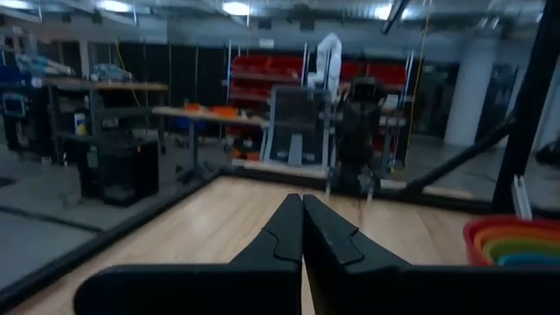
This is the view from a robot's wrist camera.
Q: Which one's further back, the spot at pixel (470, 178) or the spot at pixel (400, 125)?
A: The spot at pixel (470, 178) is farther.
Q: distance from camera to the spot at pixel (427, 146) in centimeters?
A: About 511 centimetres from the camera.
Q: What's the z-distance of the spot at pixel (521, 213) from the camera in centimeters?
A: Looks like 59 centimetres.
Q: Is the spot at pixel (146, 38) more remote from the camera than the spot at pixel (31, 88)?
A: yes
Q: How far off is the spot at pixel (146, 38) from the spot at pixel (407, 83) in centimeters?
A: That's roughly 443 centimetres.
